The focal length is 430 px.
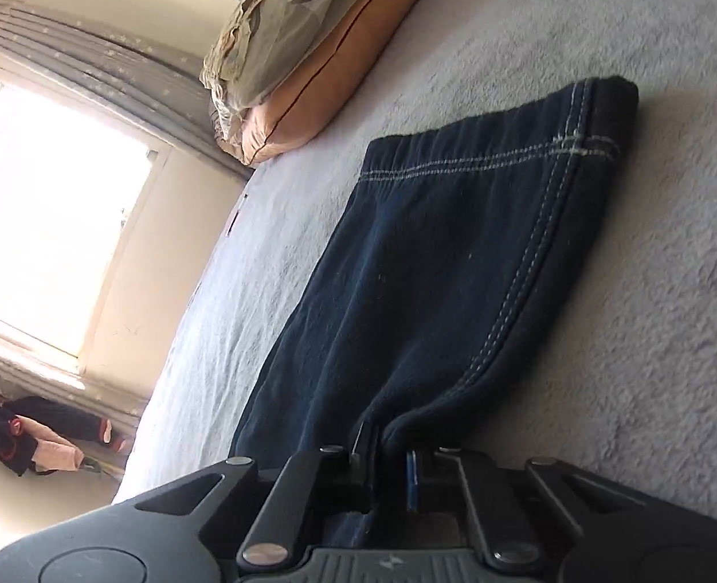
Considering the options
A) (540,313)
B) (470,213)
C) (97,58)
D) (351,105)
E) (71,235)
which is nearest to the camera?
(540,313)

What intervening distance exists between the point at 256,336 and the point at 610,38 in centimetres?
38.4

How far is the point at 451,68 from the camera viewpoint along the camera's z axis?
279 millimetres

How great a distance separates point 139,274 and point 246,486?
2.55 metres

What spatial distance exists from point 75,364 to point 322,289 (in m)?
2.75

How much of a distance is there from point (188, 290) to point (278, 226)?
203.4 centimetres

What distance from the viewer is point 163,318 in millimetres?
2386

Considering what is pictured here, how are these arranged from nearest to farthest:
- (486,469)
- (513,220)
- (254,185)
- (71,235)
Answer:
1. (486,469)
2. (513,220)
3. (254,185)
4. (71,235)

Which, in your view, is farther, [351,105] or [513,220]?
[351,105]

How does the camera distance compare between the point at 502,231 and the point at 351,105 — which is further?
the point at 351,105

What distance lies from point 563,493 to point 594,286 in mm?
69

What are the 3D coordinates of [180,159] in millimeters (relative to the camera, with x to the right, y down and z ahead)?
(-1003, -752, 2182)

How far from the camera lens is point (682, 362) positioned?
0.08 m

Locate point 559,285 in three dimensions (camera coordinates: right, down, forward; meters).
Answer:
(0.057, -0.002, 0.112)

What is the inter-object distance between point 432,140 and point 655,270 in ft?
0.43

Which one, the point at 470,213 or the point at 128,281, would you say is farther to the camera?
the point at 128,281

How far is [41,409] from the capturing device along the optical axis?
198.6 cm

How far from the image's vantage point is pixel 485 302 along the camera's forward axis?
0.13 meters

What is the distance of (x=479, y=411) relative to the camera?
11.9cm

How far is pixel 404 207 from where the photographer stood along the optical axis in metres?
0.19

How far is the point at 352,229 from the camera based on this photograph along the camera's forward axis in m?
0.24

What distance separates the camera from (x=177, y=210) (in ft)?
7.40

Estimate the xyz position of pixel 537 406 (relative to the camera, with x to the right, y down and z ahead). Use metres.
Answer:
(0.053, 0.034, 0.115)
